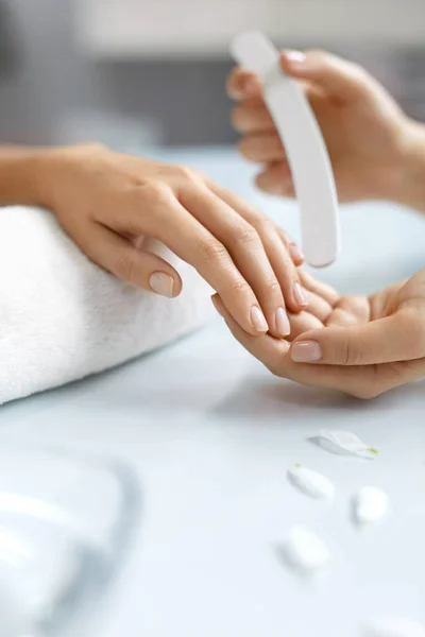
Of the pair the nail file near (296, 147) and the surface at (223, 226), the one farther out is the nail file near (296, 147).
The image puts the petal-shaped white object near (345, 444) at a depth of 60 cm.
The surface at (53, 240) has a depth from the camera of 67 cm.
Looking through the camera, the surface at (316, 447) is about 60 cm away.
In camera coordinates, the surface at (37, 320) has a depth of 64 cm.
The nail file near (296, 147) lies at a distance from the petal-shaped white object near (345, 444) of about 25 cm.
